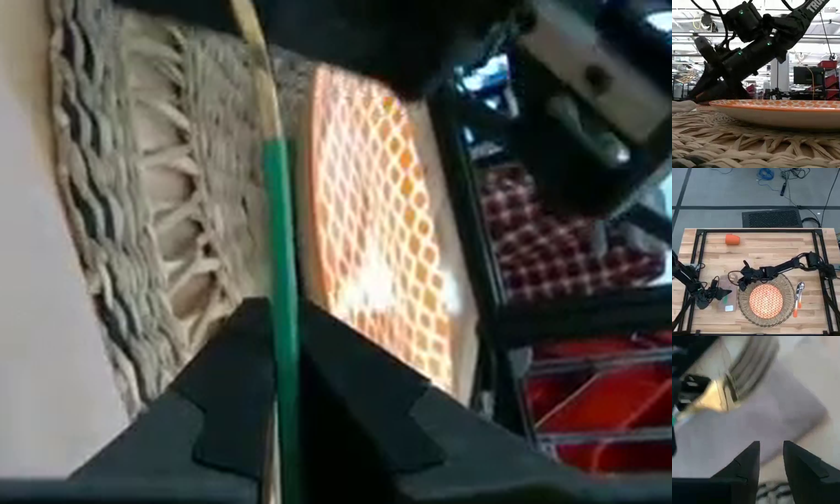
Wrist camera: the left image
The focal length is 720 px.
**Point (133, 27) or point (210, 8): which one is nearer the camera?
A. point (210, 8) B. point (133, 27)**
A.

**Depth of point (249, 454) from the viewer?
A. 6 centimeters B. 3 centimeters**
A.

**What's the camera depth reading for point (496, 434)? A rough figure will do.**
7 centimeters

**Distance of point (199, 376) from the lens?
A. 7 centimeters B. 4 centimeters C. 14 centimeters**
A.

**Say how far point (496, 434) is from point (210, 8).
A. 10 centimeters B. 7 centimeters**
A.

